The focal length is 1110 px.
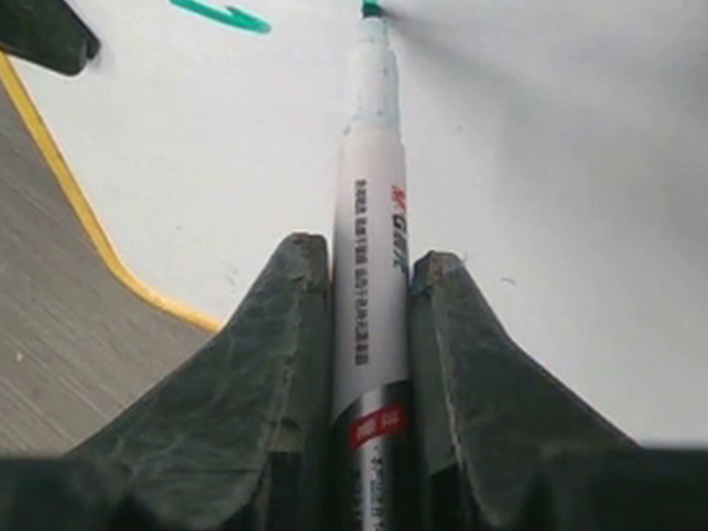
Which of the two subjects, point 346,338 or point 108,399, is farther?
point 108,399

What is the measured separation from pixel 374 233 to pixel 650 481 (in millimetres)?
104

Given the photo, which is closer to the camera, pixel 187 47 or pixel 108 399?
pixel 187 47

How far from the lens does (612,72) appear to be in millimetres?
171

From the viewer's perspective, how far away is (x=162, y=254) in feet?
1.04

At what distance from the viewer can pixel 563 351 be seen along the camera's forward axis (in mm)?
256

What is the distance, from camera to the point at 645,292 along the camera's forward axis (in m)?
0.22

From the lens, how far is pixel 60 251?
0.40 m

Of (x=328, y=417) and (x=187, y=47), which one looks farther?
(x=187, y=47)

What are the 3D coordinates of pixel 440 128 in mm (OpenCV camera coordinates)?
(16, -26, 205)

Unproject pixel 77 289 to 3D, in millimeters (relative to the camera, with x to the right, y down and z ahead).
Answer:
(-97, 8, 396)

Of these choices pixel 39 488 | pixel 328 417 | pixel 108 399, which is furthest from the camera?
pixel 108 399

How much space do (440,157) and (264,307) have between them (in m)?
0.10

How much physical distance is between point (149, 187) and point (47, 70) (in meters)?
0.05

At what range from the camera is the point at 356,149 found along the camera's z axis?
0.15 meters

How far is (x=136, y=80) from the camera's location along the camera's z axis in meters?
0.24

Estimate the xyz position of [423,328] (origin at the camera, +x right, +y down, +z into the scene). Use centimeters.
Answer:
(0.8, 0.6, 12.1)

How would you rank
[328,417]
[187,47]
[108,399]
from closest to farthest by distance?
1. [328,417]
2. [187,47]
3. [108,399]

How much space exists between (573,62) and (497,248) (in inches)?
2.61

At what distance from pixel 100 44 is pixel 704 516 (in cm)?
22.0

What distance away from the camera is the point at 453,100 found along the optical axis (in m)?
0.20

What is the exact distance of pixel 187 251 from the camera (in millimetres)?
308

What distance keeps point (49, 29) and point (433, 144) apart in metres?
0.09
